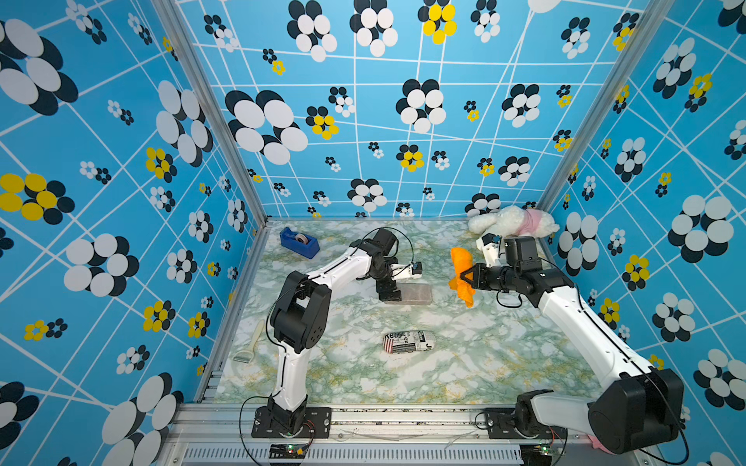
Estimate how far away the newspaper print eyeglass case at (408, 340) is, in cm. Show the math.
Edge pixels: (383, 343), (434, 338)
Physical size ≈ 15.5 cm
Size in pixels = √((434 − 383)² + (343 − 338)²) = 51 px
Focal length ≈ 290 px
Distance from the camera = focal length × physical size ÷ size in pixels = 290 × 15.5 ÷ 51 = 88.1 cm
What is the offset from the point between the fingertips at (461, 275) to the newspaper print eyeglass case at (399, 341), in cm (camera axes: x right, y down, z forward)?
-17.3, 20.2, 4.2
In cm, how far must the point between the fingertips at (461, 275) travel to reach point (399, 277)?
17.5
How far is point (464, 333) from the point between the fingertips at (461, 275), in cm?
21.7
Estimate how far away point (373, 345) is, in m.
0.88
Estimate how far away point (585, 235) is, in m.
0.98
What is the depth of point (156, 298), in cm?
69.8
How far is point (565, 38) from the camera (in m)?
0.77
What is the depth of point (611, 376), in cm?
42.3
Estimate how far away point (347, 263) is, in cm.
63.3
